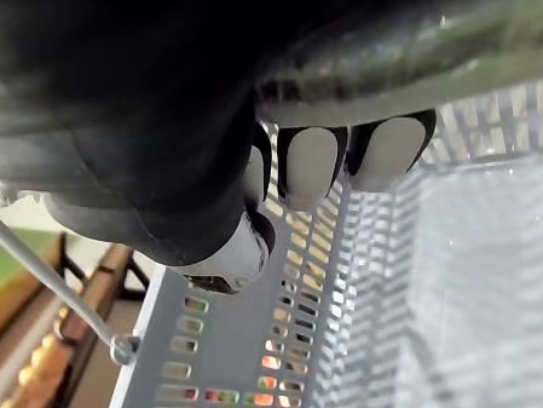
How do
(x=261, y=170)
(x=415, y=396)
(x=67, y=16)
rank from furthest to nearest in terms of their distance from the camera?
1. (x=415, y=396)
2. (x=261, y=170)
3. (x=67, y=16)

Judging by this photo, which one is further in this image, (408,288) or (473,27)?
(408,288)

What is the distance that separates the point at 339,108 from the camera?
0.077 metres

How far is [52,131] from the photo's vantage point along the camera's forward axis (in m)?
0.053

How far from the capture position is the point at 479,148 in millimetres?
310

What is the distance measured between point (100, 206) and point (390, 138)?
7.1cm

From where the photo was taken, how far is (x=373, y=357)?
0.292 m

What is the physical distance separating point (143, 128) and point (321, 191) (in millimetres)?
60

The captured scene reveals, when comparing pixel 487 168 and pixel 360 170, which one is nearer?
pixel 360 170

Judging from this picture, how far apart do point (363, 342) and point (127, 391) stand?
0.203m

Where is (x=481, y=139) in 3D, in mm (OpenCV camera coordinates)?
(162, -48, 304)

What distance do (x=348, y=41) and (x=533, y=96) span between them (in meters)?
0.258

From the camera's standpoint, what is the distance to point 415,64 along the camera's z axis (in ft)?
0.215

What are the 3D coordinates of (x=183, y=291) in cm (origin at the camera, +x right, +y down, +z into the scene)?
(-4.9, 4.8, 19.4)

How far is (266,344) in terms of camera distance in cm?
25.1

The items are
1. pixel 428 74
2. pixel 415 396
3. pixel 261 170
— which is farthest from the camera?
pixel 415 396

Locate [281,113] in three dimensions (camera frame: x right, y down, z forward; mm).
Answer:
(2, -19, 79)

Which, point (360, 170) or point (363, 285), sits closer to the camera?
point (360, 170)

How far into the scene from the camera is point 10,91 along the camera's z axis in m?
0.047

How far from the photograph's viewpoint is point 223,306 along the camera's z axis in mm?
213

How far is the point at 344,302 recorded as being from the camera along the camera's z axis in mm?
325

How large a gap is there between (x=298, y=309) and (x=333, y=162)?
209 millimetres
